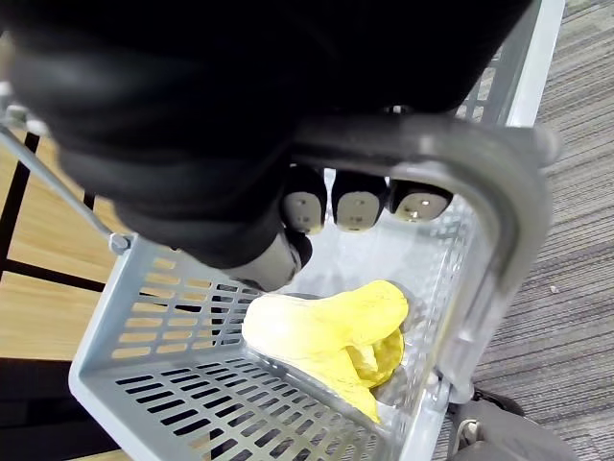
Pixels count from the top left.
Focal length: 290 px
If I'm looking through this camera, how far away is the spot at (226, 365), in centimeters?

34.4 centimeters.

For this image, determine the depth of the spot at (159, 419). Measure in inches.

8.9 inches.

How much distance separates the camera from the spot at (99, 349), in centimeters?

25.4 centimeters.

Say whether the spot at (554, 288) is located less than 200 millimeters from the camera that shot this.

No.

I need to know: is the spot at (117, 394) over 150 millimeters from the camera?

Yes.

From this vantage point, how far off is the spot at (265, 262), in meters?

0.092 meters.

